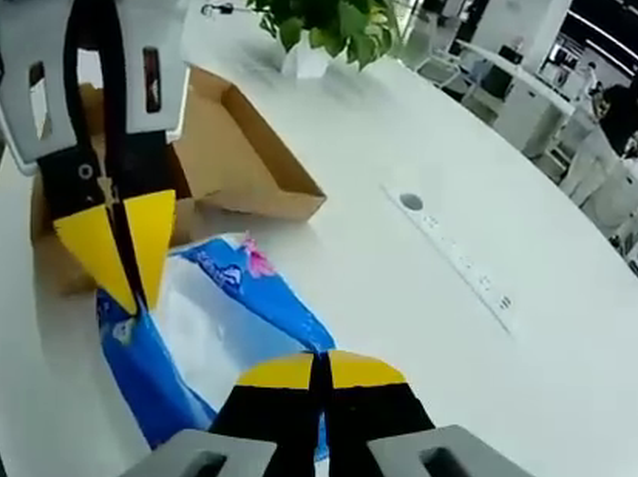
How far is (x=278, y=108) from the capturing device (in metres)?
0.585

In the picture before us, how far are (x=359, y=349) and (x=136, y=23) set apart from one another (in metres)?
0.310

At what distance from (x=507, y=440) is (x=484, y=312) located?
0.173 meters

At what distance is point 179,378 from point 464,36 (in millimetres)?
6009

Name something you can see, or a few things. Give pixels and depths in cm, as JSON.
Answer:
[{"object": "socket strip", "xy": [451, 253], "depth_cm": 43.6}, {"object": "open brown shoe box", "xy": [238, 145], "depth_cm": 42.8}]

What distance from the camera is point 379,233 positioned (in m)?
0.425

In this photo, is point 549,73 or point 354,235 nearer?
point 354,235

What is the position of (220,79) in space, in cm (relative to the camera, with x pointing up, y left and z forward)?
(26.3, 16.7, 48.0)

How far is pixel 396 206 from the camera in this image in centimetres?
47.5

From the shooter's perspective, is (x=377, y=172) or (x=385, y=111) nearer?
(x=377, y=172)

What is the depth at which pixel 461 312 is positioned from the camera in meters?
0.369

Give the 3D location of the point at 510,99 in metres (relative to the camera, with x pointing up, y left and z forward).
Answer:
(1.242, -1.774, 2.423)

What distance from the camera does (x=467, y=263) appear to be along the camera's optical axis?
432mm

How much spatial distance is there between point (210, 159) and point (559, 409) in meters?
0.538

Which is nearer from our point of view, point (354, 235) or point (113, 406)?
point (113, 406)

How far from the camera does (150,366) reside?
10.4cm

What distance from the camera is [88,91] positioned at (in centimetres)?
35.0

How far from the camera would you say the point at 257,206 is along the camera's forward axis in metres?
0.309
